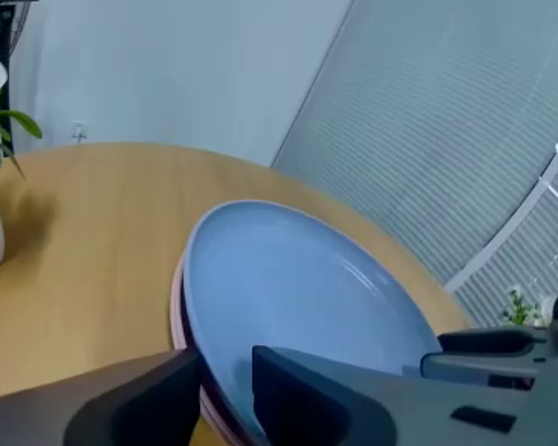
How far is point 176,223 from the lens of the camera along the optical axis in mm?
224

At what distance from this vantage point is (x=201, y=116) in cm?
110.4

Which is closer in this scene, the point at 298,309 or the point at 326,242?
the point at 298,309

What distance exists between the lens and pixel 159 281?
163mm

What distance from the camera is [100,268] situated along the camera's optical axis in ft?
0.463

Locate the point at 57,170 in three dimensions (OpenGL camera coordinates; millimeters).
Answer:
(-247, 67, -186)

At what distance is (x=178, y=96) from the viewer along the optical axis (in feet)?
3.266

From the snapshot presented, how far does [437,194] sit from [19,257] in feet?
3.290

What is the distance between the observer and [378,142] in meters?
0.932

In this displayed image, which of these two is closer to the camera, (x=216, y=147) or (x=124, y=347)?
(x=124, y=347)

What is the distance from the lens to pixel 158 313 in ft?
0.468

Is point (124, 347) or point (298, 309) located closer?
point (124, 347)

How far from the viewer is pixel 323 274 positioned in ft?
0.692

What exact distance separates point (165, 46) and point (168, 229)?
108.9 centimetres

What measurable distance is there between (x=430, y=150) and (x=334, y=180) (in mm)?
432

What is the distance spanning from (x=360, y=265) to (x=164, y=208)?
0.219 m

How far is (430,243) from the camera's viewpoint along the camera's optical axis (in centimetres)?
76.9

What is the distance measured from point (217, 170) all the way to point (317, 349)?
306mm

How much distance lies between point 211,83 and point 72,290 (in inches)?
46.53

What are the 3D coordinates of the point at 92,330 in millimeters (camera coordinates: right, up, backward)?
(-116, -69, -107)

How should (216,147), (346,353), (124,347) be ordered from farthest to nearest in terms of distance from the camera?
(216,147) → (346,353) → (124,347)

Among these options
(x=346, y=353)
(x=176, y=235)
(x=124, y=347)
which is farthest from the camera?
(x=176, y=235)

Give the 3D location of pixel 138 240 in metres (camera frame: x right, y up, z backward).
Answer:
(-0.126, -0.015, -0.182)
